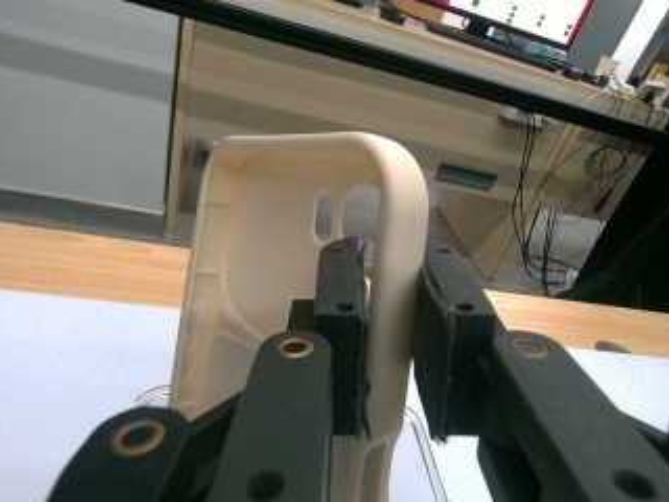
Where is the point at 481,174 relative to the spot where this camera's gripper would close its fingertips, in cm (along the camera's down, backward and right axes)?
(-26.2, -139.1, 48.0)

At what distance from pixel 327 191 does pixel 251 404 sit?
7.0 centimetres

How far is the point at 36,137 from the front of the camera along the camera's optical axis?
1.20 meters

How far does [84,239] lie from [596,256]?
4.744 ft

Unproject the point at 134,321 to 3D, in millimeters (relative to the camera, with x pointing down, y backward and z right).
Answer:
(42, -272, -119)

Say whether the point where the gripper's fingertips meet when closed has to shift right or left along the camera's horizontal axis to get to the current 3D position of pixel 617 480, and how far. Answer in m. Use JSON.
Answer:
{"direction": "right", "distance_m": 0.019}

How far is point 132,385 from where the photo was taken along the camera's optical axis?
23.6 cm

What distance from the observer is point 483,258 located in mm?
1788

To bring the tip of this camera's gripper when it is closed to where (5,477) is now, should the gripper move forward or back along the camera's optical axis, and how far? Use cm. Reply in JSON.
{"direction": "forward", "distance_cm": 7.1}

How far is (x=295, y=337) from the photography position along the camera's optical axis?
7.4 centimetres

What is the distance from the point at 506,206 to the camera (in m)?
1.65

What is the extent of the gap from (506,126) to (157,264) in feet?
4.27

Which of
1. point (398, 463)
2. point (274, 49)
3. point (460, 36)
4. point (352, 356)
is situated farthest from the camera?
point (460, 36)

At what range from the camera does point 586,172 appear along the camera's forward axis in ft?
5.05

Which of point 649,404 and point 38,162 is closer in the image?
point 649,404

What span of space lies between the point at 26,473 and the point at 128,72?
117.1cm

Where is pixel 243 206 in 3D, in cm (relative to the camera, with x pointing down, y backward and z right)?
(-1.4, -14.6, -2.9)

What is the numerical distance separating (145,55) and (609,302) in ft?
4.91

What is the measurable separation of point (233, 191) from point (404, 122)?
1.29 m

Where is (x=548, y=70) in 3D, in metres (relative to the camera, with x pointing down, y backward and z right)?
(-0.591, -1.463, 0.700)

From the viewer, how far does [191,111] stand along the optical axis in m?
1.26

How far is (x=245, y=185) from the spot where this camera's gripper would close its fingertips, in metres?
0.06

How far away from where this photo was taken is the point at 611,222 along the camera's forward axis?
133.5 cm

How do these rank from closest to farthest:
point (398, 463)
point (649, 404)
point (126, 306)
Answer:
point (398, 463)
point (126, 306)
point (649, 404)

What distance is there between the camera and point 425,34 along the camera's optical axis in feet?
4.14

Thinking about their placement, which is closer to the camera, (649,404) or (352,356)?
(352,356)

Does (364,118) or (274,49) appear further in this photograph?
(364,118)
